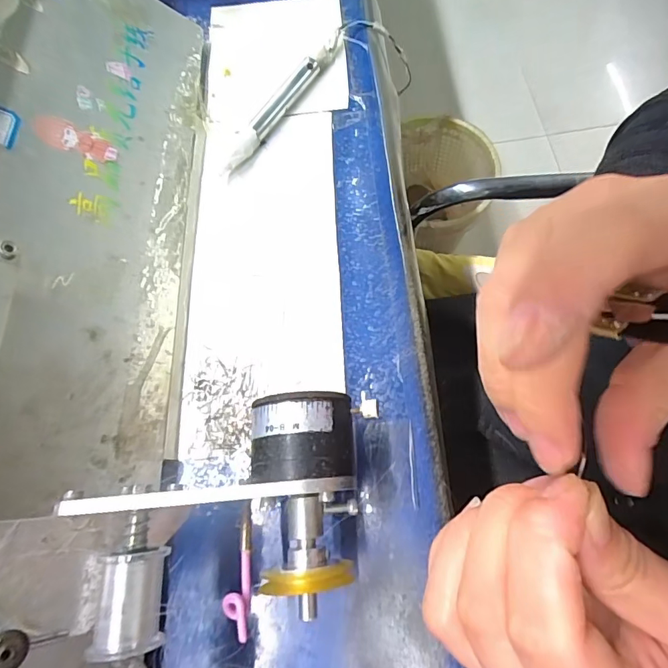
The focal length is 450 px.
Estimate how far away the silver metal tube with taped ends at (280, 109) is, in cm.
33.3
